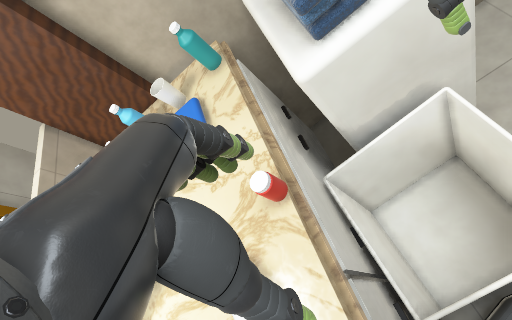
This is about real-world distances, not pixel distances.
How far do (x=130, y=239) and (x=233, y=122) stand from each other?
0.86 metres

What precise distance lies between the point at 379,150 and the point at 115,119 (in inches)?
40.50

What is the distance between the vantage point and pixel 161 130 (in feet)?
0.39

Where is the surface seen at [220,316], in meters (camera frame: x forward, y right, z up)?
(0.721, -0.085, -0.374)

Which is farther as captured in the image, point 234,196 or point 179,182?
point 234,196

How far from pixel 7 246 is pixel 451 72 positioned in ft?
3.82

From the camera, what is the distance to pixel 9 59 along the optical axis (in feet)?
3.07

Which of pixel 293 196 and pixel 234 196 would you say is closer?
pixel 293 196

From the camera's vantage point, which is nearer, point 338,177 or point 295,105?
point 338,177

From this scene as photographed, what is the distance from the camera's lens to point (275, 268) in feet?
2.24

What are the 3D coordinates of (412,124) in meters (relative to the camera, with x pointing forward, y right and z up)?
(0.989, 0.513, 0.116)

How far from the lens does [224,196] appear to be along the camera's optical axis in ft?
2.77

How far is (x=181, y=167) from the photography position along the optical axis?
4.63 inches

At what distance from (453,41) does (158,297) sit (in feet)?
3.63

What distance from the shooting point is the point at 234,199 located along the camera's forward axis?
81.9cm

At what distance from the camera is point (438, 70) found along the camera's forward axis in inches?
36.73

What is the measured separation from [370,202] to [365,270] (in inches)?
23.64

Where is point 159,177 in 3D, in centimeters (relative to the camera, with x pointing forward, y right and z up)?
(10.2, -3.3, -0.6)

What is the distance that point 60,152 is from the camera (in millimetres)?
1127

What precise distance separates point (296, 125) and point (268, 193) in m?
0.74

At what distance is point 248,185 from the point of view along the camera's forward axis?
80.8 cm

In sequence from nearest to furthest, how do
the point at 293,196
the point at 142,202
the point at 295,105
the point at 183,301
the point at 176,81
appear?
the point at 142,202
the point at 293,196
the point at 183,301
the point at 176,81
the point at 295,105

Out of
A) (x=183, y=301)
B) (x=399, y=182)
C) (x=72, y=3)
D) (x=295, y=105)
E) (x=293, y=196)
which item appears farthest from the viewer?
(x=295, y=105)
